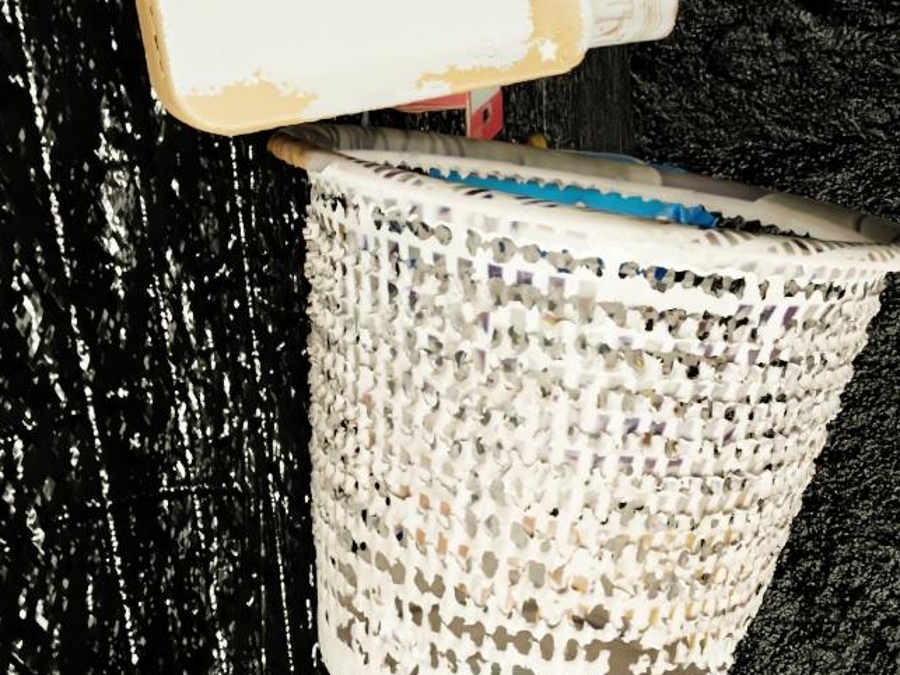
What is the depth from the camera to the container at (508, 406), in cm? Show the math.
Edges: (360, 390), (659, 390)
Real size parallel to the image plane ≈ 14.3 cm
Size in pixels = 659 − 360 = 299 px
Focal length ≈ 1280 px
Distance = focal length × real size / size in pixels = 1280 × 14.3 / 299 = 61.2 cm
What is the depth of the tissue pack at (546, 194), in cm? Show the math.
Edges: (411, 169), (720, 221)
Real size parallel to the image plane ≈ 14.8 cm
Size in pixels = √((720 − 411)² + (221 − 169)²) = 313 px
Distance = focal length × real size / size in pixels = 1280 × 14.8 / 313 = 60.5 cm
